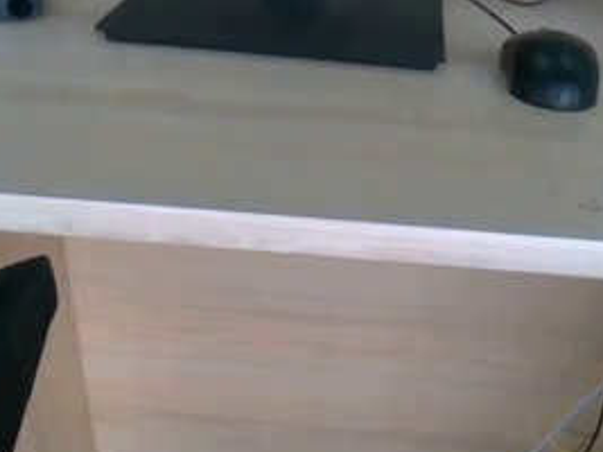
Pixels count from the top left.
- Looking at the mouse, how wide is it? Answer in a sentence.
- The real width of the mouse is roughly 5.1cm.
